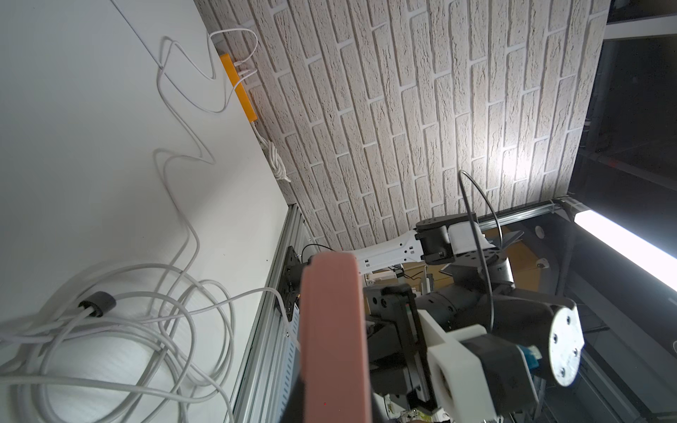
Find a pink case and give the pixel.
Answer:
[331, 330]

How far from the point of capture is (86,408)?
0.189 metres

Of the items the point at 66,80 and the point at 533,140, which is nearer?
the point at 66,80

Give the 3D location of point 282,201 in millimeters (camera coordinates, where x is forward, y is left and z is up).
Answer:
(675, 144, 43)

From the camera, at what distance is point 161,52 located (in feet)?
1.188

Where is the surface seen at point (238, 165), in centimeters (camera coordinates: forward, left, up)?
(49.7, 19.8, 10.4)

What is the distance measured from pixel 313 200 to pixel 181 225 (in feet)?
1.593

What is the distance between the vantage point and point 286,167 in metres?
0.731

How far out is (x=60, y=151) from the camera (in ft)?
0.698

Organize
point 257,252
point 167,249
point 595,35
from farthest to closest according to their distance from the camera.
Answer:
point 595,35, point 257,252, point 167,249

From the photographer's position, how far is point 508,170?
0.755 m

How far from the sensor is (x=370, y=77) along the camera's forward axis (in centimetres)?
62.6

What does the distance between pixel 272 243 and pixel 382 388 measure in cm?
50.9

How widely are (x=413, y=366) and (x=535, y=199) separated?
88.2 centimetres

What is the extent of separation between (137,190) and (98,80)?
11.8cm

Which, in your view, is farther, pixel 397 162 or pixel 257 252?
pixel 397 162

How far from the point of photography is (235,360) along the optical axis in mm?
356

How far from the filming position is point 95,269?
0.709ft
